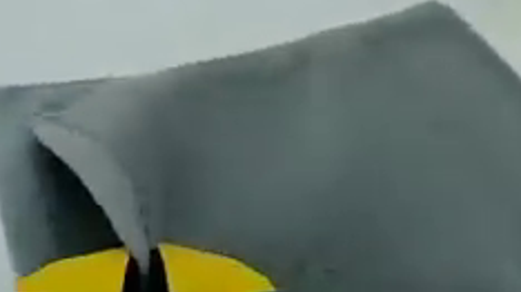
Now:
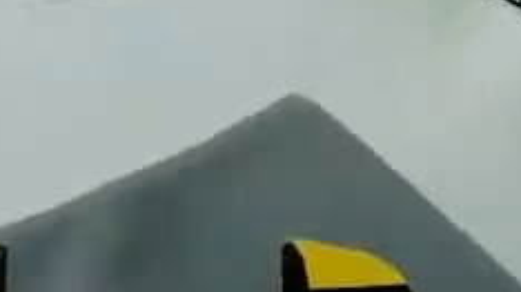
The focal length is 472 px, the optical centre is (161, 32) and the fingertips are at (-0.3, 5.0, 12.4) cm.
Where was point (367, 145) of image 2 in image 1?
[498, 53]
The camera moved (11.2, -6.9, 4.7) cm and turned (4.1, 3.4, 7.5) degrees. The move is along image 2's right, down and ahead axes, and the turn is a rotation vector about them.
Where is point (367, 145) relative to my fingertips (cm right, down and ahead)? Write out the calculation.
In image 1: (498, 53)
Lens distortion: too large to triangulate
Estimated depth ≈ 30.0 cm
Right of the camera ≈ 14.4 cm
Down from the camera ≈ 7.9 cm
Offset = (right, down, depth) - fingertips = (14.4, 7.9, 30.0) - (-0.3, 5.0, 12.4) = (14.7, 2.9, 17.6) cm
If I closed now, would that point be between the fingertips? no
